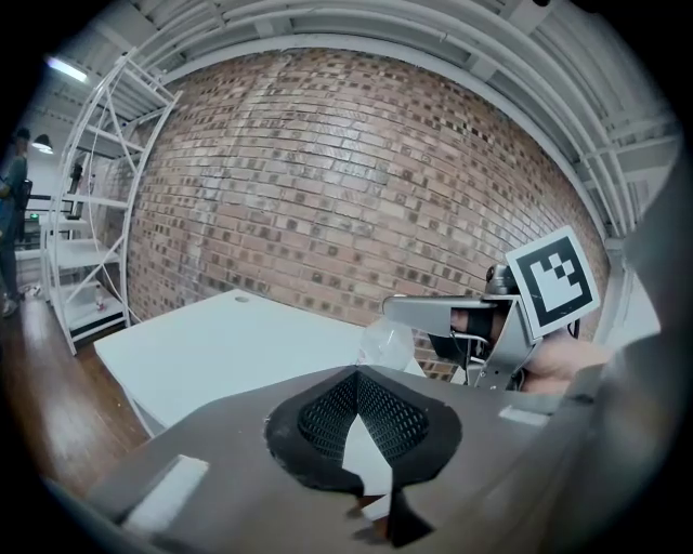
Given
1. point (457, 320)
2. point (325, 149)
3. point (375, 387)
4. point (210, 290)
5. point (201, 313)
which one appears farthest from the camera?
point (210, 290)

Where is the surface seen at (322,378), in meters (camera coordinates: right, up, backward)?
(-0.018, -0.062, -0.092)

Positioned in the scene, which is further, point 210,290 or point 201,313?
point 210,290

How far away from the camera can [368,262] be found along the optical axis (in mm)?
688

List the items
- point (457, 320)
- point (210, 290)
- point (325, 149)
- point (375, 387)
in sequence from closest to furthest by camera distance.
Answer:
point (375, 387), point (457, 320), point (325, 149), point (210, 290)

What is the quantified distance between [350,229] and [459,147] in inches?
29.00

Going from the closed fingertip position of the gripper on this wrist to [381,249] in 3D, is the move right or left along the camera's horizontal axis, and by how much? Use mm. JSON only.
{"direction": "right", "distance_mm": 125}

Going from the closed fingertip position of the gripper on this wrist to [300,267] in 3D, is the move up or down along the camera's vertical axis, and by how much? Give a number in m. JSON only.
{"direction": "up", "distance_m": 0.102}

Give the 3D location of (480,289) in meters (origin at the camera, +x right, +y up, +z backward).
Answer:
(0.671, -0.054, -0.714)

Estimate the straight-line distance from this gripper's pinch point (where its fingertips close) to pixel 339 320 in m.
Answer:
0.628

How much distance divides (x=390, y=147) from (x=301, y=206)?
48.7cm

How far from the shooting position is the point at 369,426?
0.273ft

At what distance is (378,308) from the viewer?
71.7 centimetres

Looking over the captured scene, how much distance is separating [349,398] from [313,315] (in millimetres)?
624

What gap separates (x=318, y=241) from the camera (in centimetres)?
67.3

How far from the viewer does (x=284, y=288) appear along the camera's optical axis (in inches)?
27.45

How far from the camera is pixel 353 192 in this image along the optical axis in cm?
64.6

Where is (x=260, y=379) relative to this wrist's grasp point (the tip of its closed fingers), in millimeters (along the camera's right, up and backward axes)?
(-198, -159, -178)

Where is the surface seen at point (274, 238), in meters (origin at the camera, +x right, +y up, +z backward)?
(-0.332, 0.178, -0.667)

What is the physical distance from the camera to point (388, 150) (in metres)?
0.619

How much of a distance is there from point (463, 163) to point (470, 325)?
93.3 cm

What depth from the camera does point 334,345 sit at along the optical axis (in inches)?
20.25

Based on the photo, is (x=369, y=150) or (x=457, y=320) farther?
(x=369, y=150)

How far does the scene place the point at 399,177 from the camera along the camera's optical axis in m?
0.638

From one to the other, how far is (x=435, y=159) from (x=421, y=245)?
0.433 meters

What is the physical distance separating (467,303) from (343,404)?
116mm
